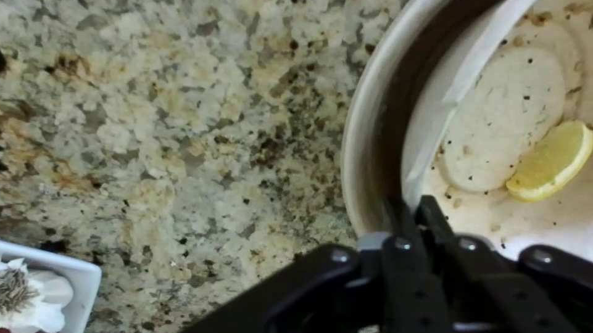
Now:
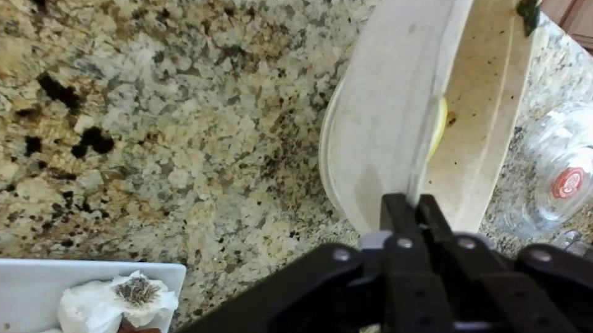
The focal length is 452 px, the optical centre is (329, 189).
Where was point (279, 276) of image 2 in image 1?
on the gripper
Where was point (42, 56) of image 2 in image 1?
out of view
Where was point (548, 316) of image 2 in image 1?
on the gripper
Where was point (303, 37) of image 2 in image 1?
out of view
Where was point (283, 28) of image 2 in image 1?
out of view
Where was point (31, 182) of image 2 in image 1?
out of view
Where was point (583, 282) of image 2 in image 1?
on the gripper
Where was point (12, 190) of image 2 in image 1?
out of view
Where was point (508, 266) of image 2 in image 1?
on the gripper
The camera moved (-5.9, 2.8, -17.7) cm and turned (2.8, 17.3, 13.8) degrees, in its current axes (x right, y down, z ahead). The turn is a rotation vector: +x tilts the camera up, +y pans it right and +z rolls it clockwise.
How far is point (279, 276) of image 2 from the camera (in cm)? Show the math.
Match in image 1: it moves with the camera, so can't triangulate
Depth by eye: about 11.1 cm
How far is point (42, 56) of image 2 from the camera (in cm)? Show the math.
Match in image 1: out of view, so can't triangulate
Depth by eye: about 29.3 cm
